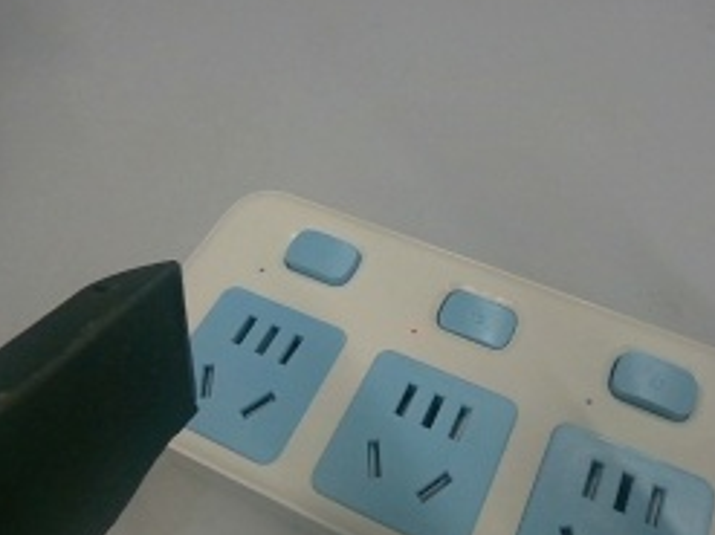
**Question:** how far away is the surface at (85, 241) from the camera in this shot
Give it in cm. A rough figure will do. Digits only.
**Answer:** 21

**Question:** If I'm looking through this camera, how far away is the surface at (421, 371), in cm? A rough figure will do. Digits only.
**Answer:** 14

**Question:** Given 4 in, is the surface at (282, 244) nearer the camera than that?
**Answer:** No

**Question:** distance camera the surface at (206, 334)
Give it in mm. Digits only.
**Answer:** 152

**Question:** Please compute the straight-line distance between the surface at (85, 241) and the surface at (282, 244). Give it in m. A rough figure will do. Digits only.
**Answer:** 0.08

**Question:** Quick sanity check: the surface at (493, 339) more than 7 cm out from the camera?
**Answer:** Yes

